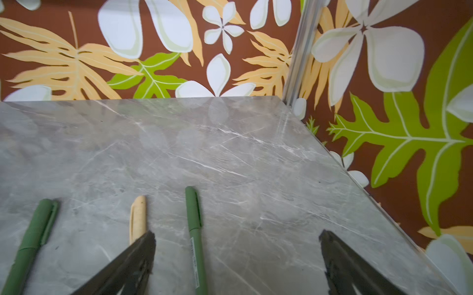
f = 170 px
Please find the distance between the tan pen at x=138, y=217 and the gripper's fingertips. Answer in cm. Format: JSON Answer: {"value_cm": 15.4}
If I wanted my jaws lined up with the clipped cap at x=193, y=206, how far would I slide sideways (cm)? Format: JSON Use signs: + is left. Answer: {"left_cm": 5.4}
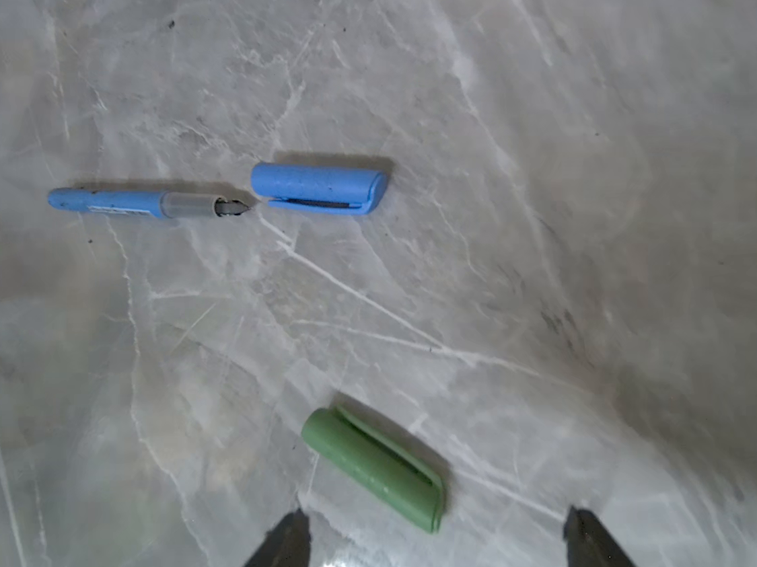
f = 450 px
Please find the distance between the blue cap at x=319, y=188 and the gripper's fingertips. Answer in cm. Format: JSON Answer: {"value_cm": 12.7}
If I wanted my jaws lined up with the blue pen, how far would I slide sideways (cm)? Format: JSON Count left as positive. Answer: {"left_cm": 13.3}
